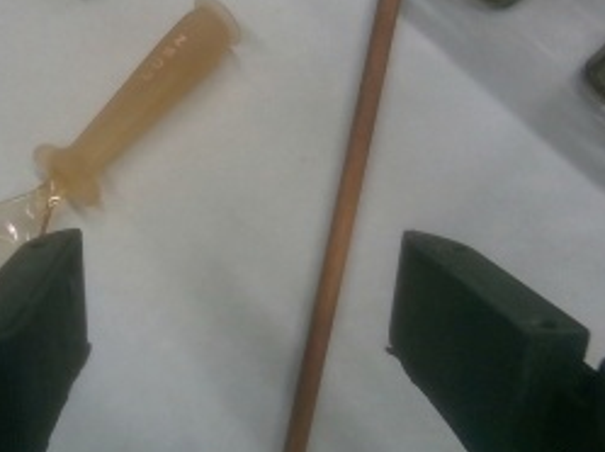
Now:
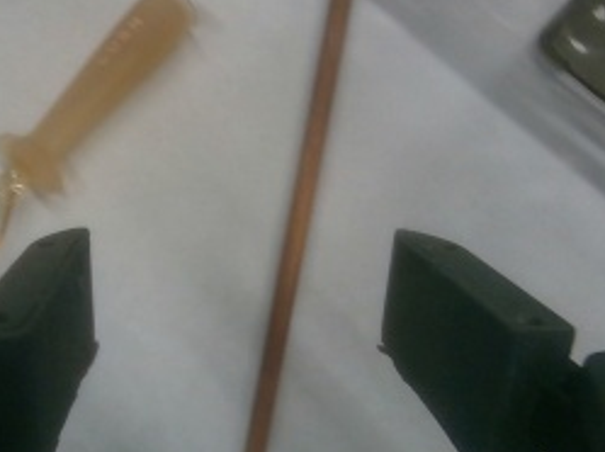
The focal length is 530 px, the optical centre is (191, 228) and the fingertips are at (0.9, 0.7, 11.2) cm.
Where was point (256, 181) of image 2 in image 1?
[294, 202]
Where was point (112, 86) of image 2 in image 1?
[154, 101]
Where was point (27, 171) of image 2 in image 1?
[66, 183]
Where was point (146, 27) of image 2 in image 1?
[190, 44]
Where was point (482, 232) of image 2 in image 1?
[523, 262]
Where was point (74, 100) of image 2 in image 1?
[116, 115]
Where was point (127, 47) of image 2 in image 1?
[170, 63]
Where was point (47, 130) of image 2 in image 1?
[87, 142]
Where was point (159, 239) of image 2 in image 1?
[194, 256]
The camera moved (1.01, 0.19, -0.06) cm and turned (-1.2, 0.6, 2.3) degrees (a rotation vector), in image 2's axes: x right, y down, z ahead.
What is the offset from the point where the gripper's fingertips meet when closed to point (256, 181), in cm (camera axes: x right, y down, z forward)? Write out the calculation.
In image 1: (294, 202)
Lens distortion: small
Without the rotation = (294, 202) rotated by (1.2, -0.6, -2.3) degrees = (287, 187)
Shift in x = 287 − 256 = 31 px
Pixels from centre = 287 − 191 = 96 px
Depth = (focal length × move right − pixels from centre × move ahead) ÷ shift = (530 × 1.01 − 96 × (-0.06)) ÷ 31 = (535.3 − (-5.76)) ÷ 31 = 541.06 ÷ 31 = 17.5 cm
Right of the camera = (x − centre x) × depth ÷ focal length = (256 − 191) × 17.5 ÷ 530 = 2.1 cm
Down from the camera = (y − centre y) × depth ÷ focal length = (181 − 228) × 17.5 ÷ 530 = -1.6 cm
Offset = (right, down, depth) − fingertips = (2.1, -1.6, 17.5) − (0.9, 0.7, 11.2) = (1.2, -2.3, 6.3) cm
Between the fingers? no
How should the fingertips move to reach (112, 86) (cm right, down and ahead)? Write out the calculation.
In image 1: (154, 101)
Lens distortion: small
Without the rotation = (154, 101) rotated by (1.2, -0.6, -2.3) degrees = (143, 91)
Shift in x = 143 − 112 = 31 px
Pixels from centre = 143 − 191 = -48 px
Depth = (focal length × move right − pixels from centre × move ahead) ÷ shift = (530 × 1.01 − (-48) × (-0.06)) ÷ 31 = (535.3 − 2.88) ÷ 31 = 532.42 ÷ 31 = 17.2 cm
Right of the camera = (x − centre x) × depth ÷ focal length = (112 − 191) × 17.2 ÷ 530 = -2.6 cm
Down from the camera = (y − centre y) × depth ÷ focal length = (86 − 228) × 17.2 ÷ 530 = -4.6 cm
Offset = (right, down, depth) − fingertips = (-2.6, -4.6, 17.2) − (0.9, 0.7, 11.2) = (-3.5, -5.3, 6.0) cm
Between the fingers? no
